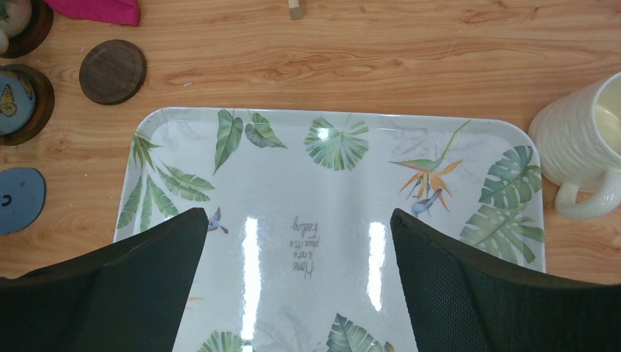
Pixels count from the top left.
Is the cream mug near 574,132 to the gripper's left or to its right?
Right.
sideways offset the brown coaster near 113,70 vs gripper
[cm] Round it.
25 centimetres left.
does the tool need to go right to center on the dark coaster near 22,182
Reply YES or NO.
NO.
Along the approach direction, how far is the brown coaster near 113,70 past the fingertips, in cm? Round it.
28 centimetres.
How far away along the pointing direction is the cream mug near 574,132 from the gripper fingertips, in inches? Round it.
5 inches.
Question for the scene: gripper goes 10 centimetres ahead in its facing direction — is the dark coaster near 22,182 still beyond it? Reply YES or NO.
YES.
